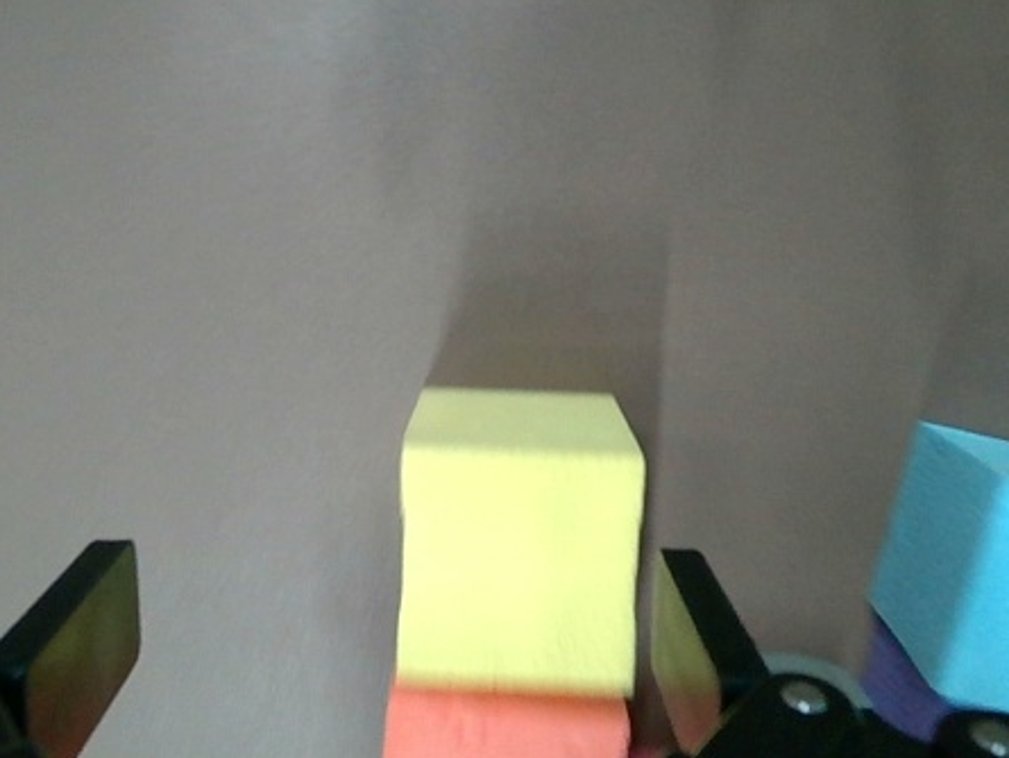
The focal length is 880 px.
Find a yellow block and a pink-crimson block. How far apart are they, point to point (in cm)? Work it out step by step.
Yellow block: at (520, 479), depth ≈ 20.8 cm
Pink-crimson block: at (454, 740), depth ≈ 21.1 cm
Offset in the image plane ≈ 6.6 cm
Depth offset = 21.1 - 20.8 = 0.3 cm
Total distance = sqrt(offset in the image plane^2 + depth offset^2) = sqrt(6.6^2 + 0.3^2) = 6.6 cm
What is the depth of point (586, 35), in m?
0.259
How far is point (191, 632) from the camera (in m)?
0.281
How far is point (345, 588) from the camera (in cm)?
27.8
